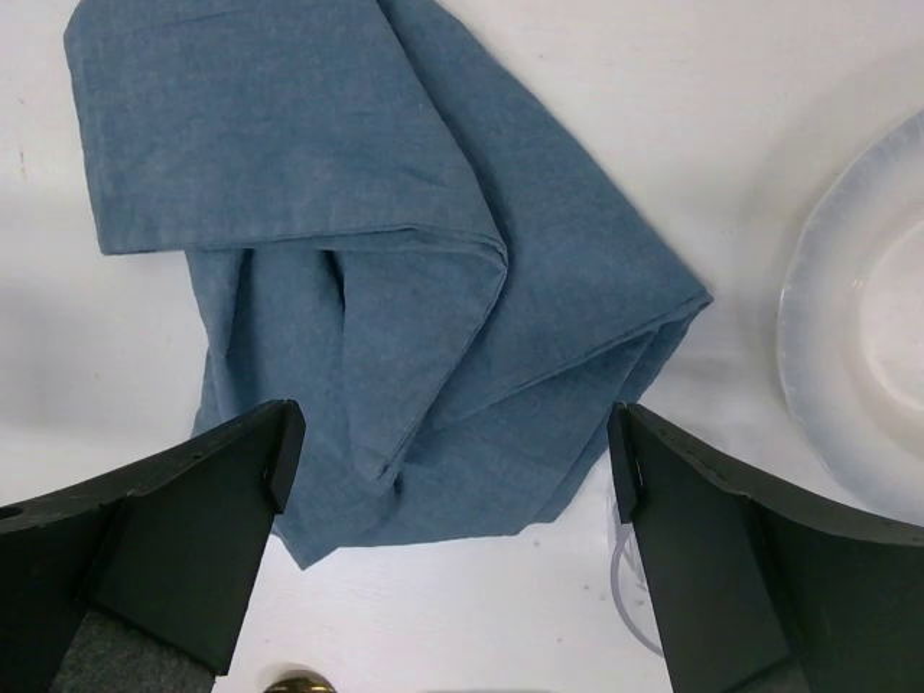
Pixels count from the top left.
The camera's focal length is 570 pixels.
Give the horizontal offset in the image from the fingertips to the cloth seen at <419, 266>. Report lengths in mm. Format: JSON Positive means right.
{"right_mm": -21}
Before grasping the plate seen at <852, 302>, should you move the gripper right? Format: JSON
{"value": true}
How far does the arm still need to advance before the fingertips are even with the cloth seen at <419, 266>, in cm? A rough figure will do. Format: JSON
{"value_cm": 12}
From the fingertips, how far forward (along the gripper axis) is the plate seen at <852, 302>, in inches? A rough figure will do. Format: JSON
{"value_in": 4}
